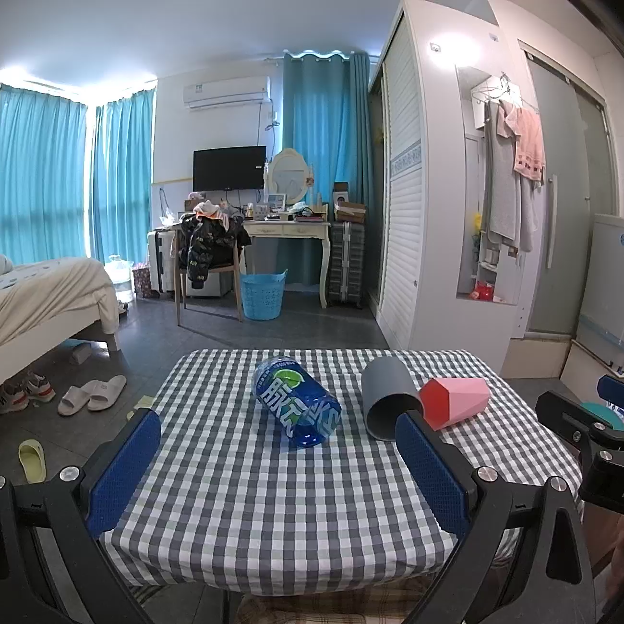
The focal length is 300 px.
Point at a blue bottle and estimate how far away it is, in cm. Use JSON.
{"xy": [307, 412], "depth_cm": 29.6}
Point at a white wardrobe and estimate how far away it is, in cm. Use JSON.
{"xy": [401, 91], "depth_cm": 119.6}
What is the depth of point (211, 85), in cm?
215.4
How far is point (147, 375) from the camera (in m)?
1.404
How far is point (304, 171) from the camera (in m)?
2.402
